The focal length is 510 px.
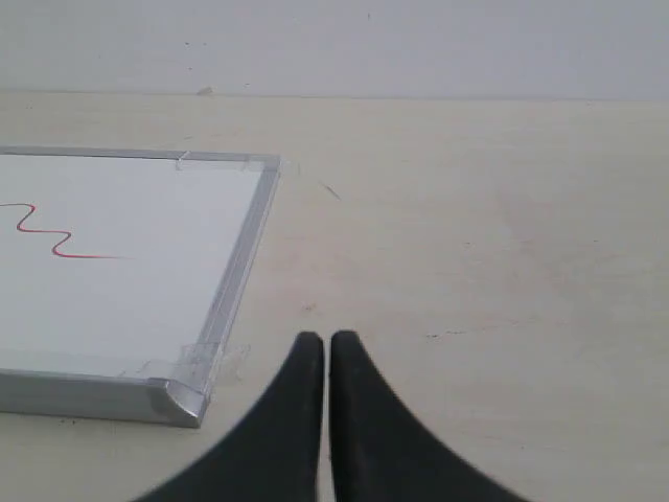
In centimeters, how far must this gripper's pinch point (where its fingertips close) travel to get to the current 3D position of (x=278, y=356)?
21.8

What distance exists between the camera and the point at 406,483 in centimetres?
6.4

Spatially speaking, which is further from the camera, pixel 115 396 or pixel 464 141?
pixel 464 141

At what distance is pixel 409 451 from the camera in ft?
0.236

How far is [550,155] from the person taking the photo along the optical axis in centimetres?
53.0

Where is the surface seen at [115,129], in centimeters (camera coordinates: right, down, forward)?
(-25.1, -11.7, 59.8)

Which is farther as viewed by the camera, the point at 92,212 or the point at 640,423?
the point at 92,212

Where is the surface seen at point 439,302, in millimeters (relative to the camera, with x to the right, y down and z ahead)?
(75, 51, 365)

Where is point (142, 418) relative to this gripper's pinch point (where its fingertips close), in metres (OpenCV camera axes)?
(-0.107, 0.074, 0.172)

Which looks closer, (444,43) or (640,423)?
(640,423)

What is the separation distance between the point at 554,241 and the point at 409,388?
0.632ft

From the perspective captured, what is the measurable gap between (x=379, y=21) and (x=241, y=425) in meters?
0.594

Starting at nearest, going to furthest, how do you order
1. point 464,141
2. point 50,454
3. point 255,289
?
point 50,454 < point 255,289 < point 464,141

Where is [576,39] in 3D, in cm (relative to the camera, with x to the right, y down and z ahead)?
(27.9, -21.9, 59.6)

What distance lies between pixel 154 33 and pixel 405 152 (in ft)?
1.135

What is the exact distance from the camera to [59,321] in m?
0.355

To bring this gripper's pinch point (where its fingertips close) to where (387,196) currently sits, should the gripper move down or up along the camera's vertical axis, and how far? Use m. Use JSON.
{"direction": "up", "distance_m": 0.064}

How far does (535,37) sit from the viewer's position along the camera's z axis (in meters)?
0.598

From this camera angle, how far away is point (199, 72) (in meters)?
0.660

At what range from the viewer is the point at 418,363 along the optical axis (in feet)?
1.062

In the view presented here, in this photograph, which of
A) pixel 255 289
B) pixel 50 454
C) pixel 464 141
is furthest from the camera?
pixel 464 141

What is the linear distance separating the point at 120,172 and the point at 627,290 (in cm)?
45.7

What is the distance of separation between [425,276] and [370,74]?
1.129 feet

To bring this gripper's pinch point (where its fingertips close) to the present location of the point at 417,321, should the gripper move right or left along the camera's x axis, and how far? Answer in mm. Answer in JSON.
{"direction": "right", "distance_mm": 58}

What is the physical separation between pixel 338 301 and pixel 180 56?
435 millimetres

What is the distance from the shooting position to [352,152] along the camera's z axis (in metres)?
0.547

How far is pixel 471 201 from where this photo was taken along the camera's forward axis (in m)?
0.467
